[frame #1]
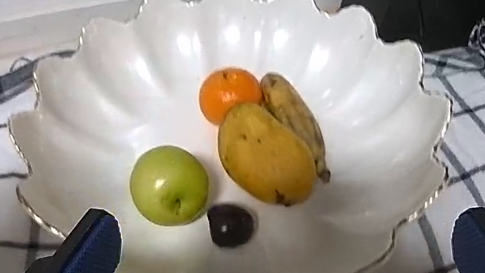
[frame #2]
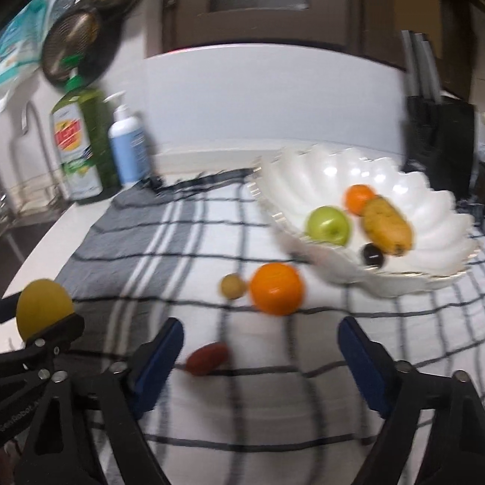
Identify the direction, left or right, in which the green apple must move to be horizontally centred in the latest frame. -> left
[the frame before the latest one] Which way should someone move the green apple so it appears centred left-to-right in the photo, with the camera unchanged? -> right
